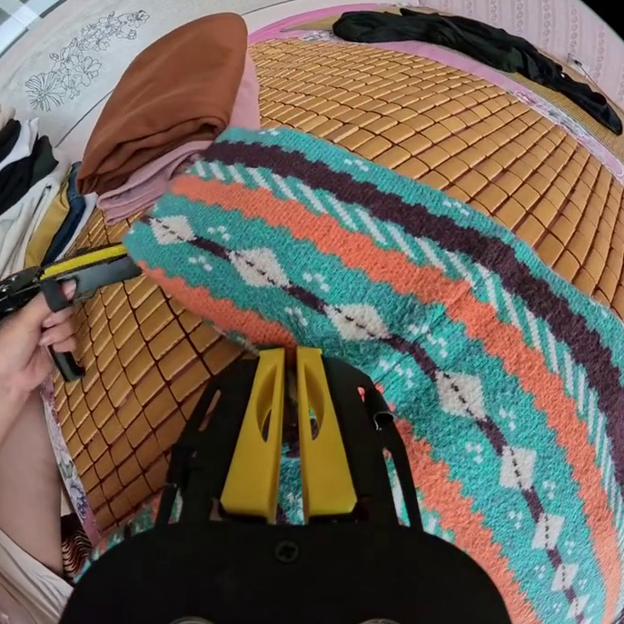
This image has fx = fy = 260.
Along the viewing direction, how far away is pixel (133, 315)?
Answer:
18.9 cm
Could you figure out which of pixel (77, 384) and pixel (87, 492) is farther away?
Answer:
pixel (77, 384)
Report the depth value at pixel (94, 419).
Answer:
16.1 cm
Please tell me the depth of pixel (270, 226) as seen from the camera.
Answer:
16.8 cm
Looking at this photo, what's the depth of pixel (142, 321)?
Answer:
18.5 cm
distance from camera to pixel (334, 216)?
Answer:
16.7 cm
